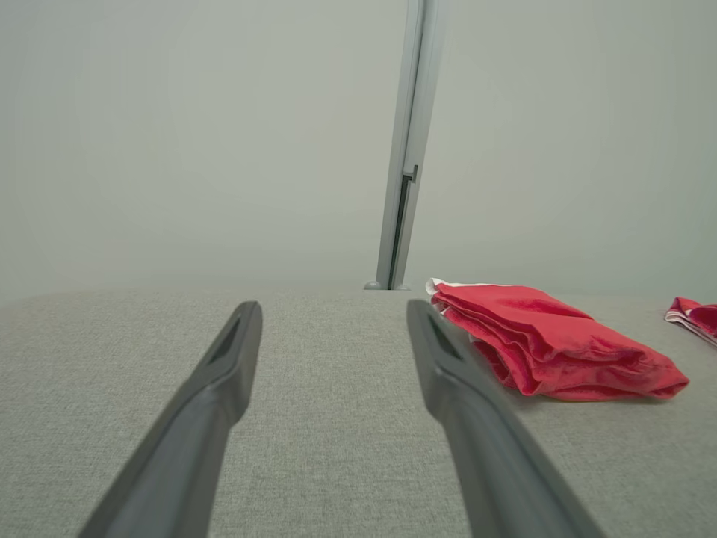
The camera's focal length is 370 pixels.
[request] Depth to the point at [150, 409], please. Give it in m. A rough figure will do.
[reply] Around 0.27m.
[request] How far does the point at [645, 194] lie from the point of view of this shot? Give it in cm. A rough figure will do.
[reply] Its depth is about 84cm.
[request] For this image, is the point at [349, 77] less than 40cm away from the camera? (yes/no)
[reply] No
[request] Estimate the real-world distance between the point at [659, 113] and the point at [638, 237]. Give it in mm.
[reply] Around 276mm, point to point.
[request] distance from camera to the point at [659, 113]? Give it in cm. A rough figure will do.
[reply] It's roughly 77cm from the lens.
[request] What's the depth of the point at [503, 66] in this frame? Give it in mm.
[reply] Its depth is about 712mm.
